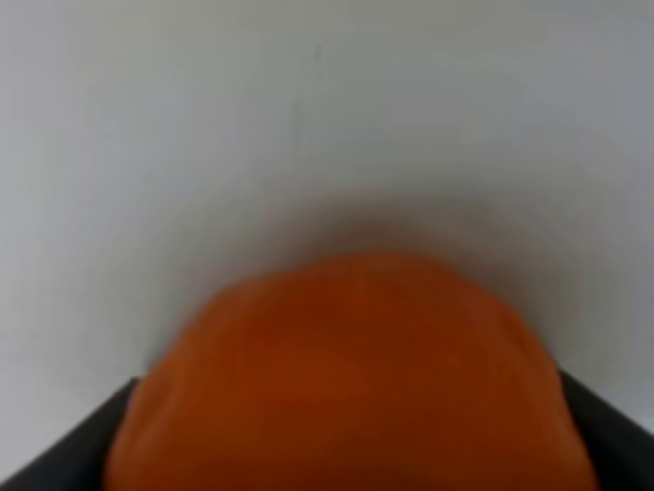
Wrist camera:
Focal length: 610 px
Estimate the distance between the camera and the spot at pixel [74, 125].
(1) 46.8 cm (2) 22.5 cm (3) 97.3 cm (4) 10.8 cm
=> (4) 10.8 cm
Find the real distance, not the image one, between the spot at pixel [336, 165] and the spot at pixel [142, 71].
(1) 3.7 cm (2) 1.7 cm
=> (1) 3.7 cm
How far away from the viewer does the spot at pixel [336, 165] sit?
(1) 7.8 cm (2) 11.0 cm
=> (2) 11.0 cm
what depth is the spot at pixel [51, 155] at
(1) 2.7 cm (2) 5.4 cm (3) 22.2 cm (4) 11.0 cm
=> (4) 11.0 cm
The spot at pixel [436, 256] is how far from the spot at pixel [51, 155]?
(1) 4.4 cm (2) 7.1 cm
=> (2) 7.1 cm
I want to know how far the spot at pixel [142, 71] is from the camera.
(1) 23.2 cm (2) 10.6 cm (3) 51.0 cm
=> (2) 10.6 cm
